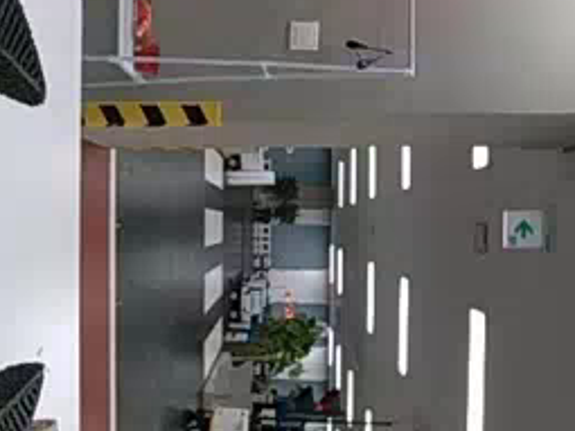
Q: how far between the green arrow at column 524, row 229 and the point at column 305, row 195
(Unit: centimeters) Leave out the unit.
A: 779
Q: Say whether the green arrow at column 524, row 229 sits closer to the lens than the point at column 219, row 337 does. (yes/no)
A: yes
Q: Guess how far the point at column 567, row 310 is from the lens. (Unit: centimeters) Leave out the unit.
A: 292
Q: the depth at the point at column 305, row 195? (Unit: centimeters) Leave out the unit.
A: 1078
Q: Please tell me the depth of the point at column 540, row 82 as seen from the camera. (Unit: centimeters) Leave out the unit.
A: 214
Q: Given 100 cm, is the point at column 298, row 39 nearer the camera than that? (yes/no)
A: no
Q: Hey, which is nearer the camera, the point at column 109, row 391 or the point at column 240, row 427?
A: point at column 109, row 391
